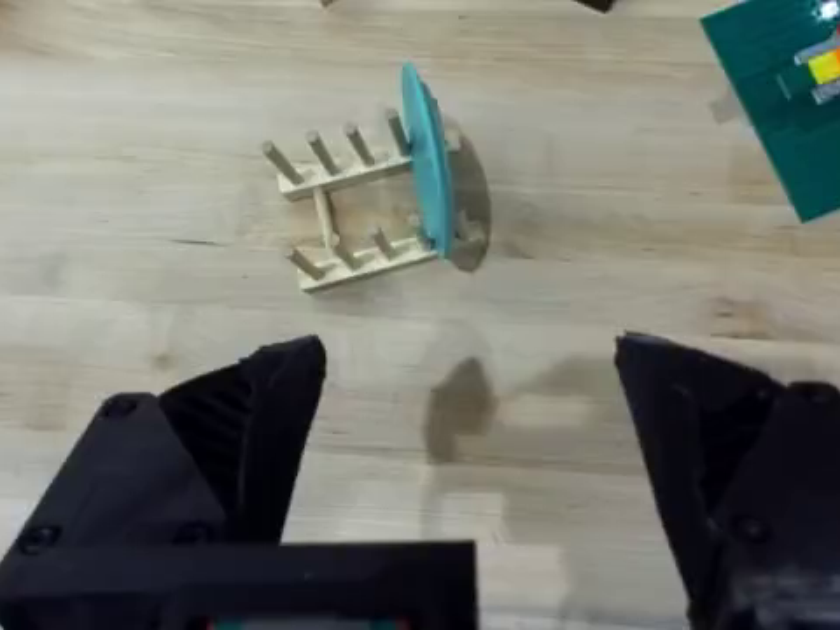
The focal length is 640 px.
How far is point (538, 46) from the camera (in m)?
0.456
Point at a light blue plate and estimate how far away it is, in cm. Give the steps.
Location: (420, 107)
Opposite edges: (417, 74), (443, 256)
Size in the image = sqrt((443 - 417)**2 + (256 - 74)**2) = 184 px
Physical size ~ 9.7 cm
Distance from the camera = focal length * physical size / size in the image = 640 * 9.7 / 184 = 33.7 cm
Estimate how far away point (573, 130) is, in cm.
44.4
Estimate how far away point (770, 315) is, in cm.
41.4
